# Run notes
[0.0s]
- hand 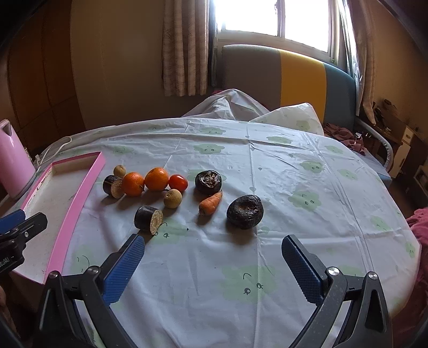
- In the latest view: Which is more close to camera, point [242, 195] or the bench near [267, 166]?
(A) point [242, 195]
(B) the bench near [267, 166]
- A
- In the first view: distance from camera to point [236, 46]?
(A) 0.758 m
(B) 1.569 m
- A
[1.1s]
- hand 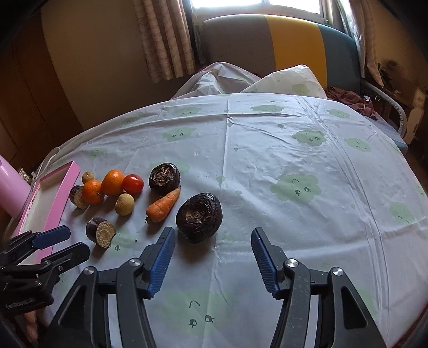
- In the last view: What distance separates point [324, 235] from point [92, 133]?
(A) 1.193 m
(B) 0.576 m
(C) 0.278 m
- B
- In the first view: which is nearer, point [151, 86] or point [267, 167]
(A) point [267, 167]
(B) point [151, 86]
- A
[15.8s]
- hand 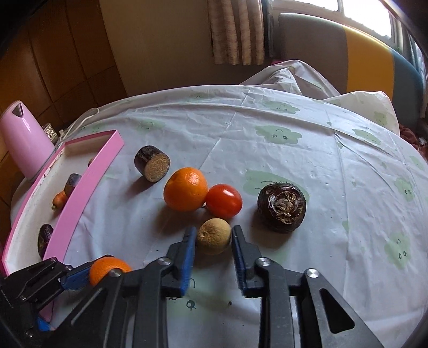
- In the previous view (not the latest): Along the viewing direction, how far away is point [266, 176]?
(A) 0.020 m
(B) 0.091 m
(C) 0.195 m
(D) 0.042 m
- C
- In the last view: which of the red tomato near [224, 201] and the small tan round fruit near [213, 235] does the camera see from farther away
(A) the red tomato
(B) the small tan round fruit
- A
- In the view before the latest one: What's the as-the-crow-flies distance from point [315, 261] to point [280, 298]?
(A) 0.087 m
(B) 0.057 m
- A
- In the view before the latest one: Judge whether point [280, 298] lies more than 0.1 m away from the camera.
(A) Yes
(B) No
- B
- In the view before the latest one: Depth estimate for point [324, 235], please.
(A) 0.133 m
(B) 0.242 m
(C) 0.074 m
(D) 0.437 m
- A
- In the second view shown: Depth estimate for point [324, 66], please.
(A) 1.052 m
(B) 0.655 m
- B
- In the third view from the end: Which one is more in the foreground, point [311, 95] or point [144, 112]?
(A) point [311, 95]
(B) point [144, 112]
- A
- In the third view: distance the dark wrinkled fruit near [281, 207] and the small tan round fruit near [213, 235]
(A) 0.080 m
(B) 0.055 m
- B
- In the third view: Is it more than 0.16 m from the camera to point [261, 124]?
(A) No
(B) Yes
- B
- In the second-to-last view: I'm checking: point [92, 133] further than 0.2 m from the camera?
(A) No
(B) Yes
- B
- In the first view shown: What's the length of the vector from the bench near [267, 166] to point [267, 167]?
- 0.007 m
